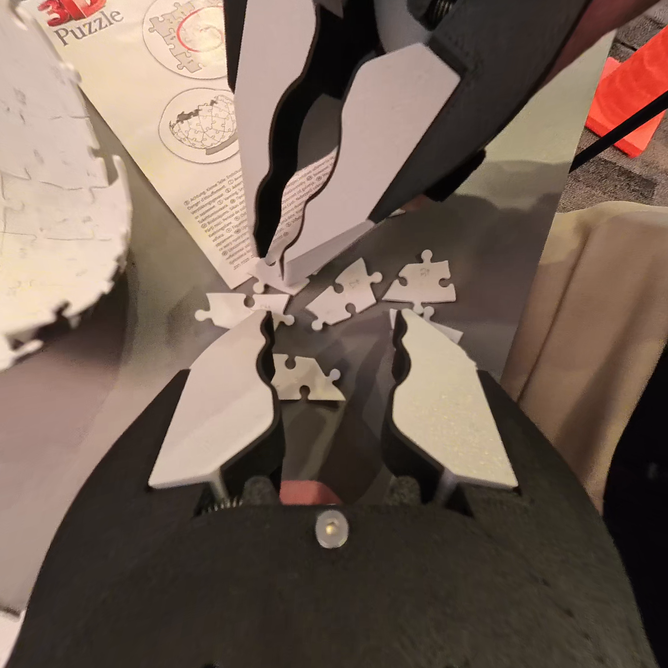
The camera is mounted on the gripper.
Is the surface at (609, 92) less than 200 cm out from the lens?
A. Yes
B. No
A

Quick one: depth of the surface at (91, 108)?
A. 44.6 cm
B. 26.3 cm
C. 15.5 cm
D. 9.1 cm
C

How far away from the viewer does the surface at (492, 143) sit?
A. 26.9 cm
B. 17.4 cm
B

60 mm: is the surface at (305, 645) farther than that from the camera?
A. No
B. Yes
A

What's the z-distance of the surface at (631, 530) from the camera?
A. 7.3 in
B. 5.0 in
B

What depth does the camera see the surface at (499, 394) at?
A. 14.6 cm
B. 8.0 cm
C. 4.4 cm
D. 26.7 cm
B

